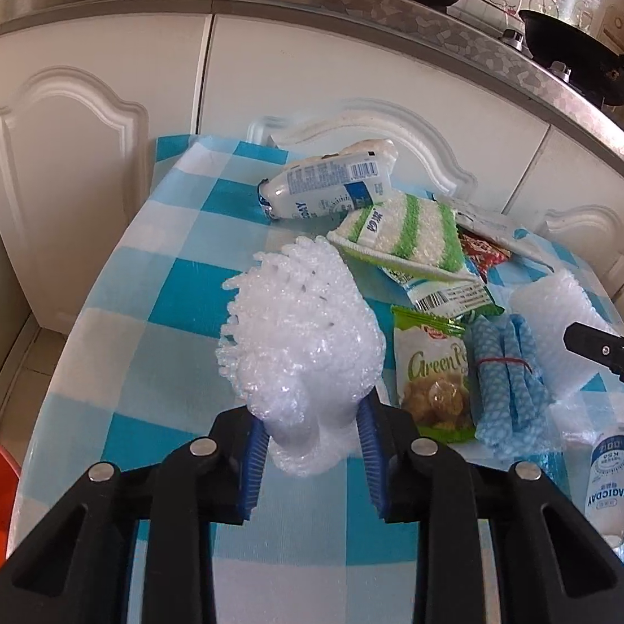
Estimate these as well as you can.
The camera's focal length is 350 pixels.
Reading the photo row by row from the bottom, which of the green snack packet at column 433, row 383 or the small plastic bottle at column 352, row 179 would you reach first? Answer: the green snack packet
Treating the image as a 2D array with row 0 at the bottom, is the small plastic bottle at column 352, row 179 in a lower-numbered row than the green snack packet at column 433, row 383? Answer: no
